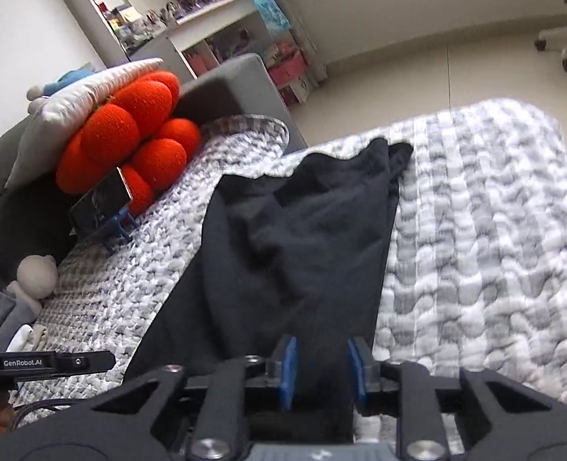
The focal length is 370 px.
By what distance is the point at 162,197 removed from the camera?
75.8cm

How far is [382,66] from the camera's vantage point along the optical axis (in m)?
1.959

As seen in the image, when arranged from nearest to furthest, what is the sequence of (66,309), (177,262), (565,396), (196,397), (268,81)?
(196,397) < (565,396) < (177,262) < (66,309) < (268,81)

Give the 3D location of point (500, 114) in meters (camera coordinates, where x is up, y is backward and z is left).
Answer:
(0.145, -0.371, -0.257)

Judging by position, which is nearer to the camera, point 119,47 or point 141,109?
point 141,109

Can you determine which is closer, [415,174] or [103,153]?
[415,174]

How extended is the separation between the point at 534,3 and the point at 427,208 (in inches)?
81.63

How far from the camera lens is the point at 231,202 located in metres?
0.466

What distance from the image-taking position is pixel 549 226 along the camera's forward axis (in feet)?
0.751

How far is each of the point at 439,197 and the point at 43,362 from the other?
0.376 metres

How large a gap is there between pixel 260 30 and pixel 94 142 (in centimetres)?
157.8

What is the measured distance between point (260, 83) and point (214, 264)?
2.121 ft

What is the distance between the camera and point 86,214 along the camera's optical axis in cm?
66.7

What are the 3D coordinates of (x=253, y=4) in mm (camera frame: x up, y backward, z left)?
(1173, -1645, 178)

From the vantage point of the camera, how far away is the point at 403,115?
54.76 inches

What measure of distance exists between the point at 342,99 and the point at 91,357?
5.948 ft

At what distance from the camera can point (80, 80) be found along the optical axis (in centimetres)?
71.7

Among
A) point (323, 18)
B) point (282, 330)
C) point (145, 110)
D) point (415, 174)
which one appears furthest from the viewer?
point (323, 18)

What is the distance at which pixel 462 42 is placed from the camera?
1760 millimetres

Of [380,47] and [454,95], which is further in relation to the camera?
[380,47]

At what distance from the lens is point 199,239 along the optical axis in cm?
49.4

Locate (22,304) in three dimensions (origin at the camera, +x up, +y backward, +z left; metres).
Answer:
(-0.132, -0.580, 0.519)

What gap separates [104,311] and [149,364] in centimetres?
20.0
